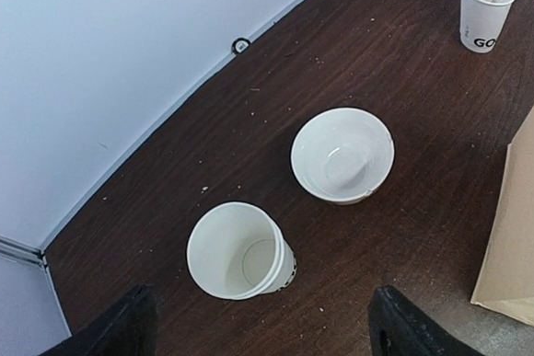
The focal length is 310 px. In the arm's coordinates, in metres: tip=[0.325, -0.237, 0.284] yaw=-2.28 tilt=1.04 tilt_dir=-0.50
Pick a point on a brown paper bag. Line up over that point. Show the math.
Brown paper bag: pixel (511, 287)
Going straight down, the gripper lands at: (342, 313)
Gap right in the image ~ 0.156 m
Gap up in the image ~ -0.006 m, ignoring height (the point only appears above the landing spot because of the viewpoint)
Image right, in the arm's axes = (cos(yaw), sin(yaw)) = (cos(-2.28), sin(-2.28)) = (-0.651, -0.759)
Image up, in the arm's axes = (-sin(yaw), cos(yaw)) = (0.759, -0.651)
Move = gap right * image right + gap up * image up = 0.156 * (-0.651, -0.759) + (-0.006) * (0.759, -0.651) = (-0.106, -0.114) m
Goal = tip + move = (0.325, -0.237) + (-0.106, -0.114) = (0.219, -0.351) m
Distance to move = sqrt((-0.106)**2 + (-0.114)**2) = 0.156 m
Lined up already (within 0.02 m)? 0.156 >= 0.02, so no
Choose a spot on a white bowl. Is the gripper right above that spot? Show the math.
White bowl: pixel (342, 148)
Going straight down, the gripper lands at: (342, 313)
Gap right in the image ~ 0.022 m
Gap up in the image ~ 0.200 m
Image right, in the arm's axes = (cos(yaw), sin(yaw)) = (cos(-2.28), sin(-2.28)) = (-0.651, -0.759)
Image up, in the arm's axes = (-sin(yaw), cos(yaw)) = (0.759, -0.651)
Move = gap right * image right + gap up * image up = 0.022 * (-0.651, -0.759) + 0.200 * (0.759, -0.651) = (0.137, -0.147) m
Goal = tip + move = (0.325, -0.237) + (0.137, -0.147) = (0.462, -0.384) m
Distance to move = sqrt(0.137**2 + (-0.147)**2) = 0.201 m
Lined up (within 0.02 m)? 0.201 >= 0.02, so no
